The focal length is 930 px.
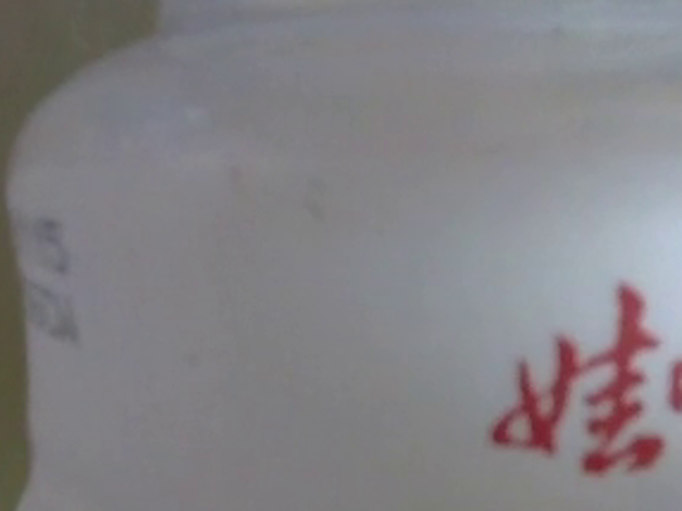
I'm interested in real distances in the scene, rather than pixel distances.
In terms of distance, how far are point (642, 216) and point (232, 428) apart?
0.097 ft

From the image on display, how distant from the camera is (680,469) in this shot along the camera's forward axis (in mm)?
58

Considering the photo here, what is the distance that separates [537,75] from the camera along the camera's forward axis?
2.45 inches

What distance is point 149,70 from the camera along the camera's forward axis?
2.78 inches

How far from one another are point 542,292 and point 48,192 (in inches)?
1.39

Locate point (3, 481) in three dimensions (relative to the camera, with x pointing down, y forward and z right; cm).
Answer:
(2.7, 11.5, -4.0)

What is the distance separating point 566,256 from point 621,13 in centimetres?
2.3

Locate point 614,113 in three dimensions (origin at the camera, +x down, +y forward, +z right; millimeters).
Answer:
(-9, 60, 18)

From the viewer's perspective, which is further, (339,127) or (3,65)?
(3,65)

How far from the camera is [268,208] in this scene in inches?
2.32

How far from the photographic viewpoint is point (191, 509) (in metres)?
0.062

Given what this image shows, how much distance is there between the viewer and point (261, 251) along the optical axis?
2.33 inches

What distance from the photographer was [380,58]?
6.5cm

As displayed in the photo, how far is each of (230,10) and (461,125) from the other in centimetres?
2.4

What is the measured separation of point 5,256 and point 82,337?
4.9 cm

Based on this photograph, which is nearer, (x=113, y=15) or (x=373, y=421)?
(x=373, y=421)

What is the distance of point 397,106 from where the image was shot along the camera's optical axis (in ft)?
0.200

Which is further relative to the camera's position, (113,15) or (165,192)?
(113,15)

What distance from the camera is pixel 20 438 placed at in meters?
0.114

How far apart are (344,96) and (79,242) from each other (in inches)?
0.81

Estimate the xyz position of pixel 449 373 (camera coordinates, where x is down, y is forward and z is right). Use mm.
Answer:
(7, 57, 7)
